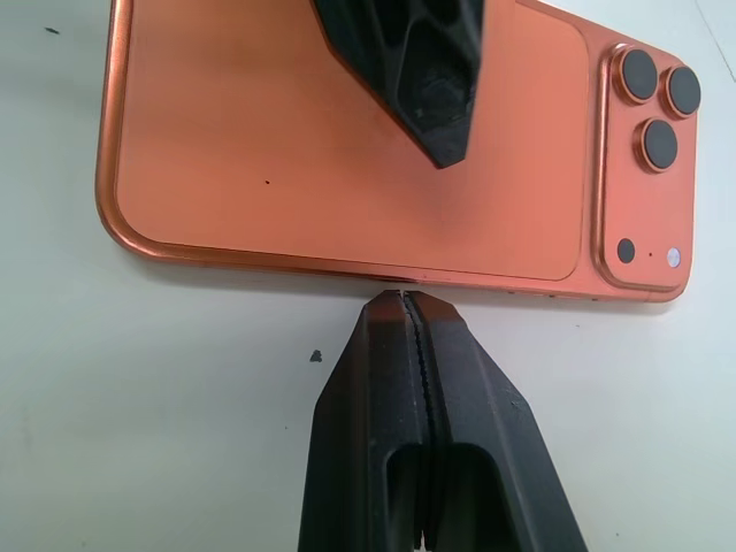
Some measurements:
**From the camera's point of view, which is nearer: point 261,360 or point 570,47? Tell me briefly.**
Point 261,360 is in front.

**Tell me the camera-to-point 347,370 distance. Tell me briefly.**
It's roughly 6.8 centimetres from the lens.

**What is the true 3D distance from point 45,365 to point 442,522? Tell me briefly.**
Roughly 7.1 centimetres.

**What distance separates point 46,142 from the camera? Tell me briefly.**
Approximately 8.1 centimetres.

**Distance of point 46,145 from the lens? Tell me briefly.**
Around 8.1 centimetres.

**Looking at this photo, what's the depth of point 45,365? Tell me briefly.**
About 7.9 centimetres from the camera.

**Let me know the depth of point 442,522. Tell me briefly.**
I'd say 6.1 centimetres.

